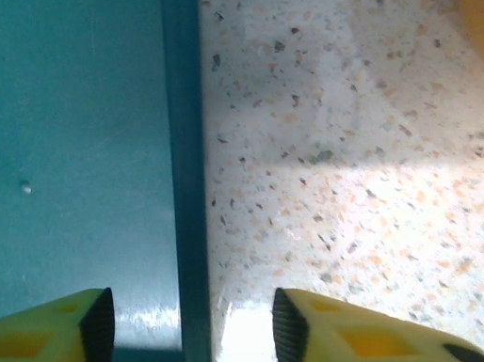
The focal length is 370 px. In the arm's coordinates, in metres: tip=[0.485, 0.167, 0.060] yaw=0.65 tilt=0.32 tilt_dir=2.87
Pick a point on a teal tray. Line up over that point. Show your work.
Teal tray: at (45, 149)
Spot straight below the gripper: (216, 240)
Gap right in the image: about -0.064 m
Gap up in the image: about 0.033 m
Image right, in the arm's axes = (cos(yaw), sin(yaw)) = (cos(0.65), sin(0.65)) = (0.796, 0.605)
Image up, in the arm's axes = (-sin(yaw), cos(yaw)) = (-0.605, 0.796)
Move = gap right * image right + gap up * image up = -0.064 * (0.796, 0.605) + 0.033 * (-0.605, 0.796) = (-0.071, -0.012) m
Goal = tip + move = (0.485, 0.167) + (-0.071, -0.012) = (0.414, 0.155) m
Length of the move = sqrt((-0.071)^2 + (-0.012)^2) = 0.072 m
Lined up before the move (within 0.02 m)? 0.072 >= 0.02, so no
